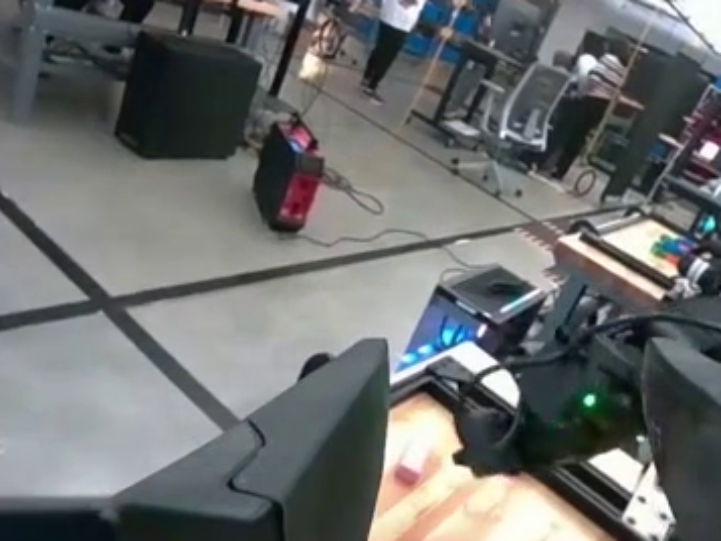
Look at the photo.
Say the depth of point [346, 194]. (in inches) Close to 166.7 in.
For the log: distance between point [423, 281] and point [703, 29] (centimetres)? Approximately 304.3 cm.
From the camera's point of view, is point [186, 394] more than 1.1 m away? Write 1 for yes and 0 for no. 1
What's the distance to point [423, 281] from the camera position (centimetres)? Looks like 351.6 cm.
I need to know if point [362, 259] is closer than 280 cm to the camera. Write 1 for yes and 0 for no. 0
